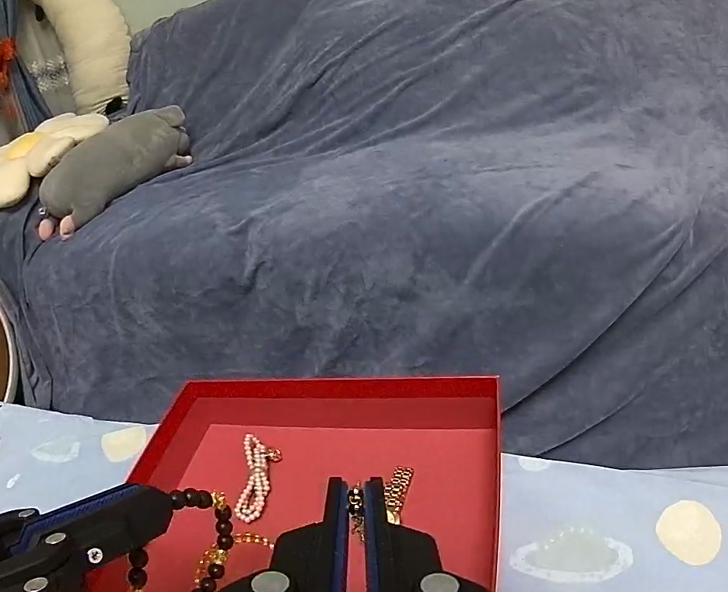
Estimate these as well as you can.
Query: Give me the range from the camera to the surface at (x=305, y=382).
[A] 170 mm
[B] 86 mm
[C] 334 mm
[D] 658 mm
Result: [C] 334 mm
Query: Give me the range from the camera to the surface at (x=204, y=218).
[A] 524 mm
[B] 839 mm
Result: [B] 839 mm
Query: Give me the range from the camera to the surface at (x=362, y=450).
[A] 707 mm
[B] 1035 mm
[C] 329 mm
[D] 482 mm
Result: [C] 329 mm
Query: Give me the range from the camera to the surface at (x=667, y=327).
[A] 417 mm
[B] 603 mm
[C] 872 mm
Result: [B] 603 mm
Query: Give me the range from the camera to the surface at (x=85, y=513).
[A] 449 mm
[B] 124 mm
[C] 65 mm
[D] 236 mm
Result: [B] 124 mm
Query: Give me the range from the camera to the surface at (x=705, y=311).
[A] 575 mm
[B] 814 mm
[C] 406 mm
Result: [A] 575 mm
